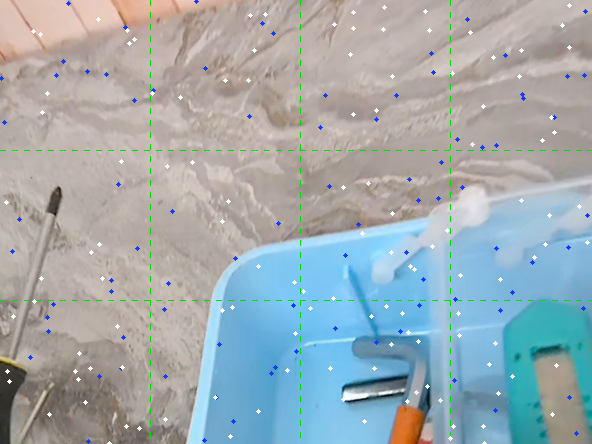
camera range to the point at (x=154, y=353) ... 36.4 cm
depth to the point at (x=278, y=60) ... 48.9 cm
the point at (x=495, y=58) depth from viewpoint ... 41.2 cm
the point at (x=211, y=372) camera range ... 25.4 cm
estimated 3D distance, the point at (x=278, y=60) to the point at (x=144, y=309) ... 20.5 cm
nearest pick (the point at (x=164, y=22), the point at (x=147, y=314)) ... the point at (x=147, y=314)
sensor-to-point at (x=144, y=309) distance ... 38.9 cm
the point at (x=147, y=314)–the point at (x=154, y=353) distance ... 3.0 cm
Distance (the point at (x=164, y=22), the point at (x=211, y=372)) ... 41.0 cm
